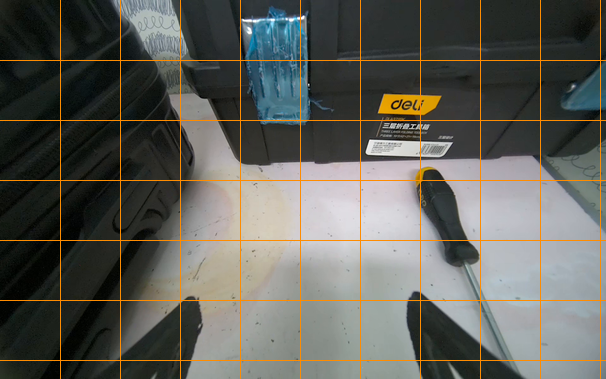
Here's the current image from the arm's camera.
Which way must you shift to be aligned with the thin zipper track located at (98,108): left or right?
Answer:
Left.
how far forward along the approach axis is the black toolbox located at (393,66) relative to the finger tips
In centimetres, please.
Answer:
Around 11.7 centimeters.
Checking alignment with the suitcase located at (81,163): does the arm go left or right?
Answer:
Left.
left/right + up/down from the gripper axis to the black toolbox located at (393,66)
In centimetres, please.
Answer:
6.9 centimeters right and 9.2 centimeters up.
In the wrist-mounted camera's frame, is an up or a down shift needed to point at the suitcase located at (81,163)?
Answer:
Up.
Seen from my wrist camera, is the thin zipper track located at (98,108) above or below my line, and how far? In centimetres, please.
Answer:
7.1 centimeters up.
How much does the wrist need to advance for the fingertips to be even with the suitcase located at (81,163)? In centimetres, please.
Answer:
Around 4.4 centimeters.
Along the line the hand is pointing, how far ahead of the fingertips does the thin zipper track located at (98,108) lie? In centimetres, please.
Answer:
Around 6.3 centimeters.
